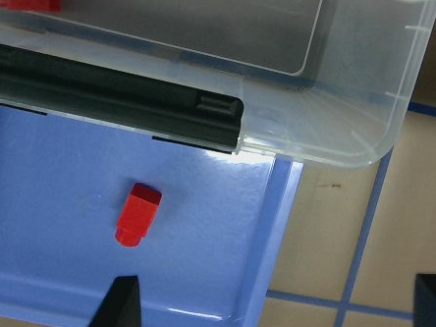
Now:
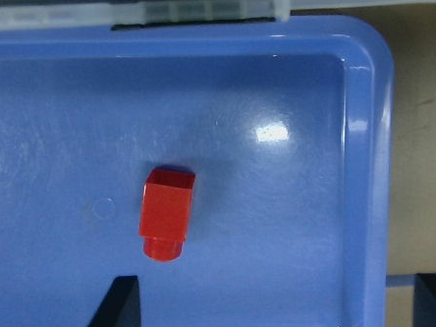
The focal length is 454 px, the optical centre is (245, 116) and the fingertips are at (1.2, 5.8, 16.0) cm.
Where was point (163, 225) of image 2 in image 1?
[133, 223]
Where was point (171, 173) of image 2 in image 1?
[146, 190]
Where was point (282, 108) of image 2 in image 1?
[230, 167]
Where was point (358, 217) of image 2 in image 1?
[260, 248]
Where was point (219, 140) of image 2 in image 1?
[184, 176]
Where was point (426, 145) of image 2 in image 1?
[316, 212]
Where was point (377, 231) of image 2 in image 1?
[268, 261]
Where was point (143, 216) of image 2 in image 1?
[122, 215]
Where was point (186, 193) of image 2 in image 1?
[154, 207]
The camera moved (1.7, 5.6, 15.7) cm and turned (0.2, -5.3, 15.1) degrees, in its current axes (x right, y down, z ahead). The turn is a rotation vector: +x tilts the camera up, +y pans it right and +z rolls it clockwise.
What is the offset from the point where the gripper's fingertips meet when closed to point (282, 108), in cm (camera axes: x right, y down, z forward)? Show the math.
In image 1: (230, 167)
Lens distortion: small
Corrected for the turn = (230, 167) rotated by (-0.2, 5.3, -15.1) degrees = (286, 165)
Parallax in y = 165 − 108 = 57 px
Pixels from centre = 165 − 116 = 49 px
Depth = (focal length × move down − pixels from centre × move ahead) ÷ parallax = (454 × 5.6 − 49 × 15.7) ÷ 57 = (2542.4 − 769.3) ÷ 57 = 1773.1 ÷ 57 = 31.1 cm
Right of the camera = (x − centre x) × depth ÷ focal length = (282 − 245) × 31.1 ÷ 454 = 2.5 cm
Down from the camera = (y − centre y) × depth ÷ focal length = (108 − 116) × 31.1 ÷ 454 = -0.5 cm
Offset = (right, down, depth) − fingertips = (2.5, -0.5, 31.1) − (1.2, 5.8, 16.0) = (1.3, -6.3, 15.1) cm
Between the fingers? no
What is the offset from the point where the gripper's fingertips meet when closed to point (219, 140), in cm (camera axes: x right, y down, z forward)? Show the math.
In image 1: (184, 176)
Lens distortion: small
Corrected for the turn = (184, 176) rotated by (-0.2, 5.3, -15.1) degrees = (244, 185)
Parallax in y = 185 − 140 = 45 px
Pixels from centre = 185 − 116 = 69 px
Depth = (focal length × move down − pixels from centre × move ahead) ÷ parallax = (454 × 5.6 − 69 × 15.7) ÷ 45 = (2542.4 − 1083.3) ÷ 45 = 1459.1 ÷ 45 = 32.4 cm
Right of the camera = (x − centre x) × depth ÷ focal length = (219 − 245) × 32.4 ÷ 454 = -1.9 cm
Down from the camera = (y − centre y) × depth ÷ focal length = (140 − 116) × 32.4 ÷ 454 = 1.7 cm
Offset = (right, down, depth) − fingertips = (-1.9, 1.7, 32.4) − (1.2, 5.8, 16.0) = (-3.1, -4.1, 16.4) cm
Between the fingers? no
